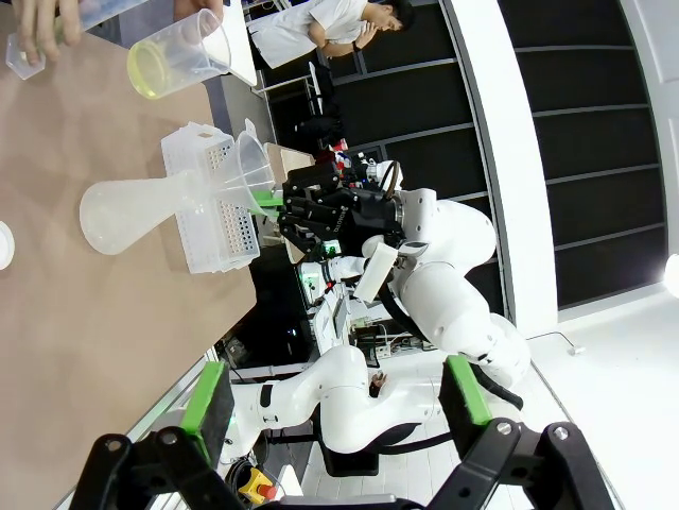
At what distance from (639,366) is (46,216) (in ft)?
15.015

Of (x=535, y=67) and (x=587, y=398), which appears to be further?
(x=535, y=67)

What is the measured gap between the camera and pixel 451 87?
448.3 centimetres

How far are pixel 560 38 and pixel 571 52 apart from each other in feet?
0.749

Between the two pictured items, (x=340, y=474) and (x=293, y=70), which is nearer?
(x=340, y=474)

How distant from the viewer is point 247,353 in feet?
8.351

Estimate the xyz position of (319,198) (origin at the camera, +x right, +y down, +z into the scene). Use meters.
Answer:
(-0.022, -0.075, 0.450)

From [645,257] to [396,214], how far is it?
575.5 cm

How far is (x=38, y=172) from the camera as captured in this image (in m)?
0.356

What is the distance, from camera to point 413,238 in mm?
440

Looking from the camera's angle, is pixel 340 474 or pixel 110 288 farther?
pixel 340 474

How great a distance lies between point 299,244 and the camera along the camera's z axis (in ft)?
1.612

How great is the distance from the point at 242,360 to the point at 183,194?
2.188 metres

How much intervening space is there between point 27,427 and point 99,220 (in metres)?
0.274

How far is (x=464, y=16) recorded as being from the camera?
397.9 centimetres

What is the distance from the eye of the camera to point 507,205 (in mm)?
4385

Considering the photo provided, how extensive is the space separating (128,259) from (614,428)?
11.852 feet

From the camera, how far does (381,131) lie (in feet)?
15.617

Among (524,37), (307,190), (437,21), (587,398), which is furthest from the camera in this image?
(437,21)

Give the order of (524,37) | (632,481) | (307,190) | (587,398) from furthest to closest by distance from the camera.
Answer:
(524,37) → (587,398) → (632,481) → (307,190)

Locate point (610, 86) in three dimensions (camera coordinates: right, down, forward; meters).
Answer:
(3.658, -2.352, 3.831)

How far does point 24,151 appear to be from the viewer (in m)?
0.333

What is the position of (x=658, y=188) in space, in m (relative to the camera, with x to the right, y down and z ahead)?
(4.546, -1.041, 4.006)
